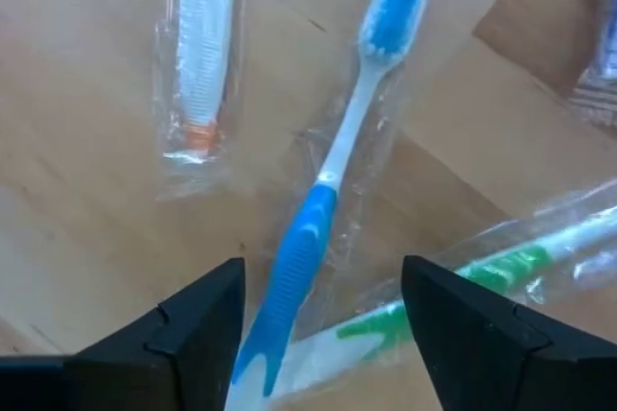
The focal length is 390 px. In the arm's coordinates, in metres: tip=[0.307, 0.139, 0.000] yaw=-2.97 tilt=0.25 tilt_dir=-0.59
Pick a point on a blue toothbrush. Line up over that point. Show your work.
Blue toothbrush: pixel (316, 214)
Going straight down, the gripper lands at: (335, 269)
Gap right in the image ~ -0.005 m
Gap up in the image ~ 0.018 m
Image right, in the arm's axes = (cos(yaw), sin(yaw)) = (cos(-2.97), sin(-2.97)) = (-0.985, -0.171)
Image up, in the arm's axes = (-sin(yaw), cos(yaw)) = (0.171, -0.985)
Move = gap right * image right + gap up * image up = -0.005 * (-0.985, -0.171) + 0.018 * (0.171, -0.985) = (0.008, -0.017) m
New position = tip + move = (0.307, 0.139) + (0.008, -0.017) = (0.315, 0.122) m
Length of the move = sqrt(0.008**2 + (-0.017)**2) = 0.019 m
Lined up before the move (within 0.02 m)? 0.019 < 0.02, so yes
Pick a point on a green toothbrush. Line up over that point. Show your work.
Green toothbrush: pixel (502, 273)
Going straight down, the gripper lands at: (335, 269)
Gap right in the image ~ 0.045 m
Gap up in the image ~ 0.002 m
Image right, in the arm's axes = (cos(yaw), sin(yaw)) = (cos(-2.97), sin(-2.97)) = (-0.985, -0.171)
Image up, in the arm's axes = (-sin(yaw), cos(yaw)) = (0.171, -0.985)
Move = gap right * image right + gap up * image up = 0.045 * (-0.985, -0.171) + 0.002 * (0.171, -0.985) = (-0.044, -0.010) m
New position = tip + move = (0.307, 0.139) + (-0.044, -0.010) = (0.263, 0.129) m
Length of the move = sqrt((-0.044)**2 + (-0.010)**2) = 0.045 m
Lined up before the move (within 0.02 m)? 0.045 >= 0.02, so no
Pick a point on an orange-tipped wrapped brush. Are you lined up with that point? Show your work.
Orange-tipped wrapped brush: pixel (194, 82)
Going straight down, the gripper lands at: (335, 269)
Gap right in the image ~ -0.040 m
Gap up in the image ~ 0.054 m
Image right, in the arm's axes = (cos(yaw), sin(yaw)) = (cos(-2.97), sin(-2.97)) = (-0.985, -0.171)
Image up, in the arm's axes = (-sin(yaw), cos(yaw)) = (0.171, -0.985)
Move = gap right * image right + gap up * image up = -0.040 * (-0.985, -0.171) + 0.054 * (0.171, -0.985) = (0.049, -0.046) m
New position = tip + move = (0.307, 0.139) + (0.049, -0.046) = (0.356, 0.093) m
Length of the move = sqrt(0.049**2 + (-0.046)**2) = 0.067 m
Lined up (within 0.02 m)? 0.067 >= 0.02, so no
